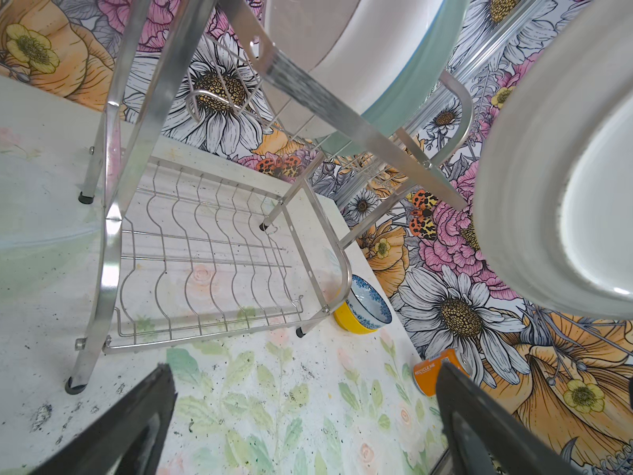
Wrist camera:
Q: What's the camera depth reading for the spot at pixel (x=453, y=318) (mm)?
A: Roughly 756 millimeters.
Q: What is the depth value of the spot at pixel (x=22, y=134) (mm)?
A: Roughly 346 millimeters.
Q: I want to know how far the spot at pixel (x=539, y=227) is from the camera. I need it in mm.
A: Roughly 155 millimeters.
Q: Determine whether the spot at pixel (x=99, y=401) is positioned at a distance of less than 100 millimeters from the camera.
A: Nope.
